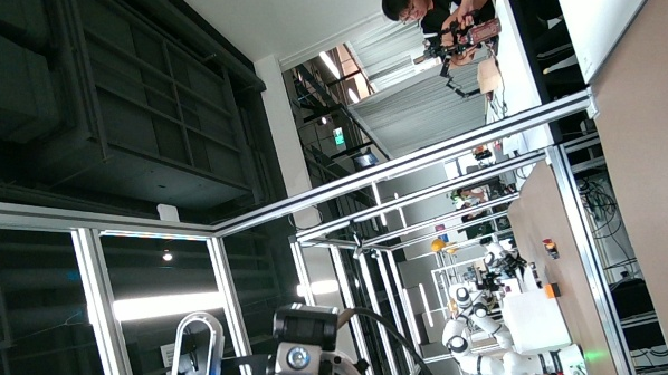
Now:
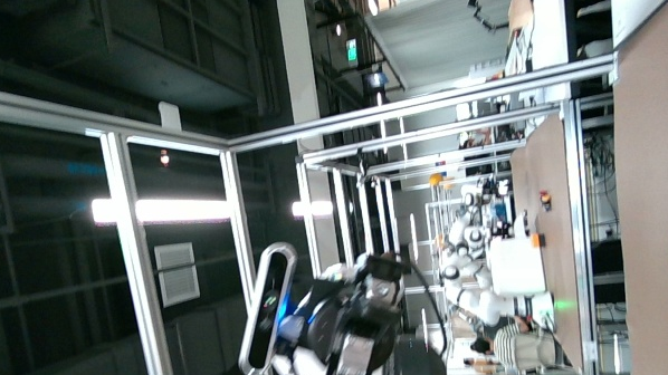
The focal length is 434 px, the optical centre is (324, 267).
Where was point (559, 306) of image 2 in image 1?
[589, 357]
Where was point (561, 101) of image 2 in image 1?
[545, 147]
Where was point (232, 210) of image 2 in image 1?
[224, 298]
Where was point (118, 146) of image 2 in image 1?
[89, 240]
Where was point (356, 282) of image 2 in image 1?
moved
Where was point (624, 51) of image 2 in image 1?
[598, 85]
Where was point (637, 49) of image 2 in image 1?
[610, 80]
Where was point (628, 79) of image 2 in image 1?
[608, 110]
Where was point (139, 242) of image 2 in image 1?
[115, 341]
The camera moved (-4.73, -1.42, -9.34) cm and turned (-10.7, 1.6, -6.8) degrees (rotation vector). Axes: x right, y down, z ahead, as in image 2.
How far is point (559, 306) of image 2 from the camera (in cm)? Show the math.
In image 1: (589, 357)
Lens distortion: small
Corrected for the turn = (589, 357) rotated by (10.7, -1.6, 6.8) degrees = (559, 303)
Shift in y = 303 - 306 = -3 px, too small to triangulate
Depth by eye ~ 232.0 cm
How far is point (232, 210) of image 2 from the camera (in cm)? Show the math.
In image 1: (224, 298)
Lens distortion: small
Corrected for the turn = (224, 298) rotated by (10.7, -1.6, 6.8) degrees = (212, 204)
Shift in x = 212 - 232 = -20 px
Pixels from centre = 212 - 324 = -112 px
Depth = (focal length * move right - pixels from centre * move ahead) / shift = (434 * (-4.73) - (-112) * (-9.34)) / (-20) = (-2052.82 - 1046.08) / (-20) = -3098.9 / (-20) = 154.9 cm
